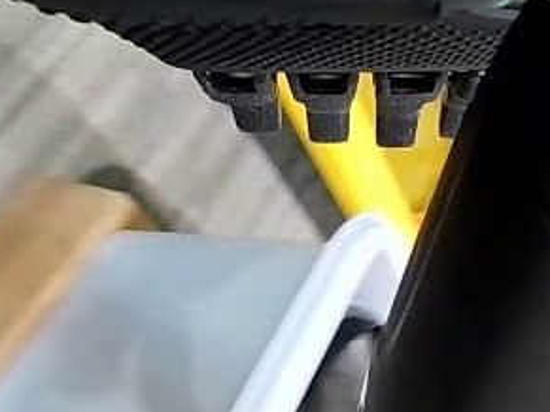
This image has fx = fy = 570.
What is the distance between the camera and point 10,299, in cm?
about 58.0 cm
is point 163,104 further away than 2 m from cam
no
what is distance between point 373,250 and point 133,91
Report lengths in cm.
about 51.2 cm
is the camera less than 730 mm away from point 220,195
no
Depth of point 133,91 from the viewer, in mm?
about 832 mm
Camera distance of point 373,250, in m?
about 0.441 m
